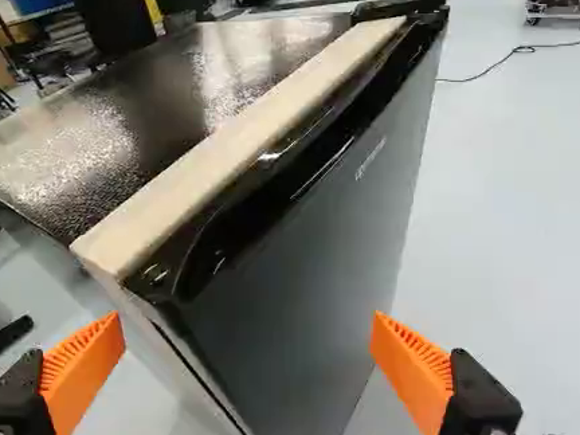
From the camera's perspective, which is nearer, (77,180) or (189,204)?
(189,204)

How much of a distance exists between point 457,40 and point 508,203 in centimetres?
188.0

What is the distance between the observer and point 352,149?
26.7 cm

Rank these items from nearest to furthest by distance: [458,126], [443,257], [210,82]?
[210,82], [443,257], [458,126]

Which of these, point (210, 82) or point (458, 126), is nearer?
point (210, 82)

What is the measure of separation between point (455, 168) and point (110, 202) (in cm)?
155.7

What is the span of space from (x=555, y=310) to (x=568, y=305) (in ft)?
0.152

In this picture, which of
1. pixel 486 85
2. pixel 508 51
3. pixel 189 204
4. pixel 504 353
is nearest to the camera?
pixel 189 204

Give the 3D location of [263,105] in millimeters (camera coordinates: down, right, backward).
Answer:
(-93, -23, -278)

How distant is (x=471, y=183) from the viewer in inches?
55.97

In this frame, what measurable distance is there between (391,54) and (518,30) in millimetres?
3044

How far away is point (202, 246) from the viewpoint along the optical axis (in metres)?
0.169

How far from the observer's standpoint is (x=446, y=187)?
141.6cm

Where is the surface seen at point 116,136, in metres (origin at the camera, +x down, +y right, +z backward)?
(-0.073, -0.157, -0.280)

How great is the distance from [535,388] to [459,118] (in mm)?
1402

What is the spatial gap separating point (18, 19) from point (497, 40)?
4857mm

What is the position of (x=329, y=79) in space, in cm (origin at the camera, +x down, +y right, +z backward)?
(-11.7, 3.2, -29.5)

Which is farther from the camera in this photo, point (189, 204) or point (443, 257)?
point (443, 257)

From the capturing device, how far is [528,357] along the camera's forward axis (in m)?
0.871

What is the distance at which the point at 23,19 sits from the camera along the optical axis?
358.4 cm

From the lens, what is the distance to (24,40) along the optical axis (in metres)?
3.784

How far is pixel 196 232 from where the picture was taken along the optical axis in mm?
173

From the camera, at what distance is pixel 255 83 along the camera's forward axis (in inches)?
12.60
